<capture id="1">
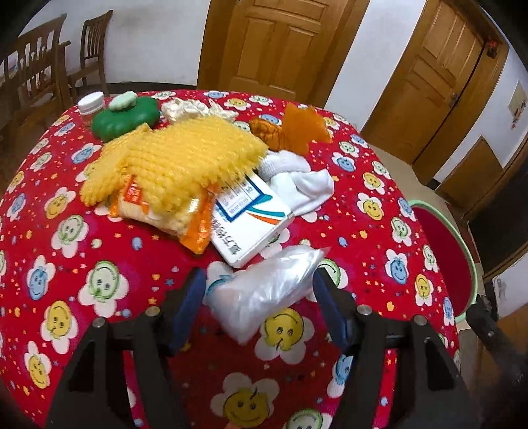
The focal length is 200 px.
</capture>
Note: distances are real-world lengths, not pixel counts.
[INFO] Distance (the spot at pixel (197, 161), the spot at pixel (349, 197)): 161 mm
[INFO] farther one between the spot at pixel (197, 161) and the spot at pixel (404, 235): the spot at pixel (404, 235)
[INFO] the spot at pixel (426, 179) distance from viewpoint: 1531 mm
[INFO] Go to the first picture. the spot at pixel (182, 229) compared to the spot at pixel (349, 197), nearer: the spot at pixel (182, 229)
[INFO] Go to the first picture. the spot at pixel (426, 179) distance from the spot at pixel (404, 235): 2056 mm
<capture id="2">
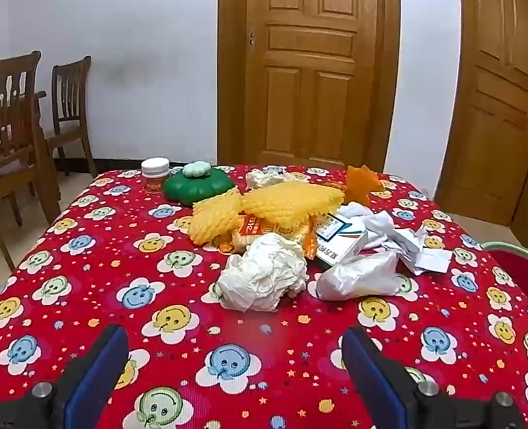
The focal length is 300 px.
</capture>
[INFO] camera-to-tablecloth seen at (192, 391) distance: 150 mm
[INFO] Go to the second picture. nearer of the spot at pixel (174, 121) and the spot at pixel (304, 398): the spot at pixel (304, 398)
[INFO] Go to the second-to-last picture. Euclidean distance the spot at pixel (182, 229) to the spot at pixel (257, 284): 51 mm
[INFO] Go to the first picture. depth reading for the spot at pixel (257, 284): 99 mm
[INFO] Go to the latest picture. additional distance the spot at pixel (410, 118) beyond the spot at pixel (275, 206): 1168 mm
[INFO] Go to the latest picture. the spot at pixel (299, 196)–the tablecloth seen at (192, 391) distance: 187 mm
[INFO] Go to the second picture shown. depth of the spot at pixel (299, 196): 272 mm
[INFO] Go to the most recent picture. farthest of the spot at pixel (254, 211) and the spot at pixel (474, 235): the spot at pixel (474, 235)
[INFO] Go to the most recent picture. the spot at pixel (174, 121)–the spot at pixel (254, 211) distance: 1667 mm
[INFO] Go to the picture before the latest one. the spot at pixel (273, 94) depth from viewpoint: 1452 mm
